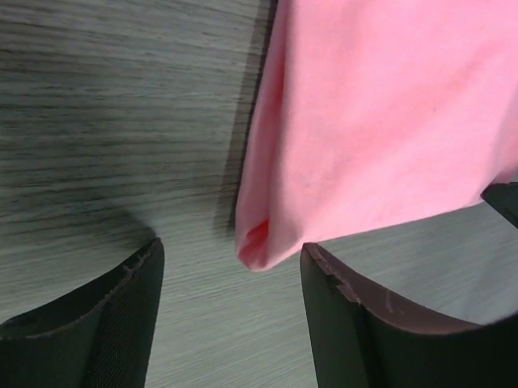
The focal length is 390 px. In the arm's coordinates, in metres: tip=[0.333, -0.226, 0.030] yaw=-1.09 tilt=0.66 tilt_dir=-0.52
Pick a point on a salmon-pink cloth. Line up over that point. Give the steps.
Salmon-pink cloth: at (411, 76)
Spot straight below the gripper: (210, 224)
Gap right in the picture ~ 0.093 m
Gap up in the picture ~ 0.053 m
Picture right, in the arm's axes = (cos(yaw), sin(yaw)) = (cos(-1.09), sin(-1.09)) = (0.462, -0.887)
Picture up, in the arm's axes = (-sin(yaw), cos(yaw)) = (0.887, 0.462)
Move = gap right * picture right + gap up * picture up = 0.093 * (0.462, -0.887) + 0.053 * (0.887, 0.462) = (0.090, -0.058) m
New position = tip + move = (0.333, -0.226) + (0.090, -0.058) = (0.423, -0.284) m
Distance to move = sqrt(0.090**2 + (-0.058)**2) = 0.107 m
Lined up to begin with (within 0.02 m)? 0.107 >= 0.02, so no
